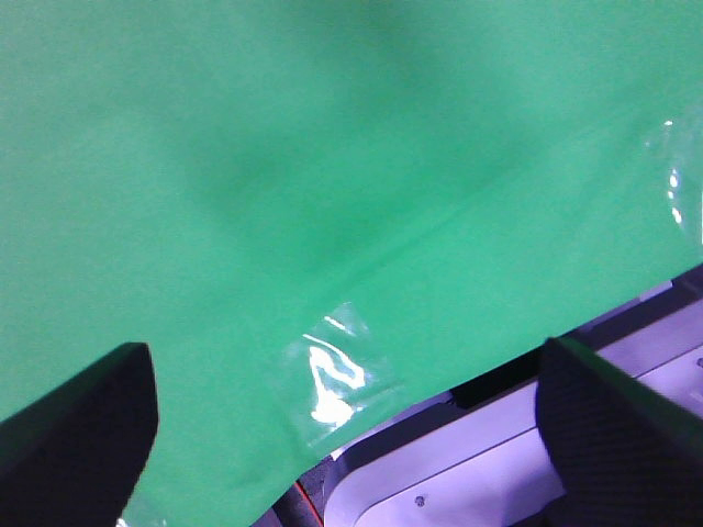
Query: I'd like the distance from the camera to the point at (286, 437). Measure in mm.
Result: I'd estimate 313 millimeters.
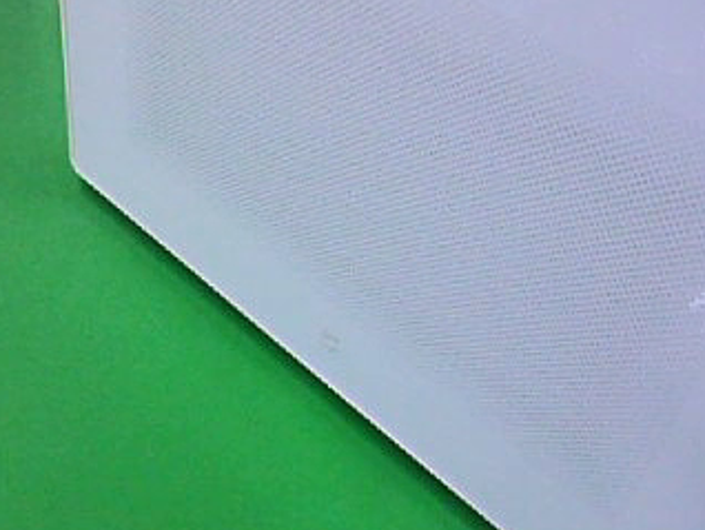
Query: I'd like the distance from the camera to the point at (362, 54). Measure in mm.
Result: I'd estimate 332 millimeters.
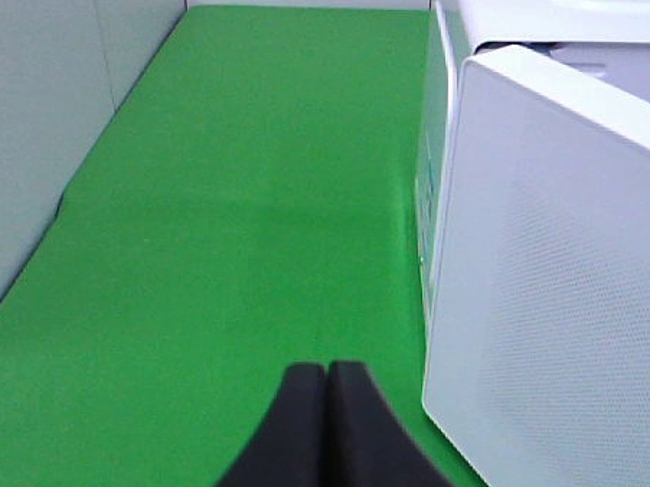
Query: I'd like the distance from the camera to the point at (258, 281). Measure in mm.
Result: I'd estimate 575 millimeters.
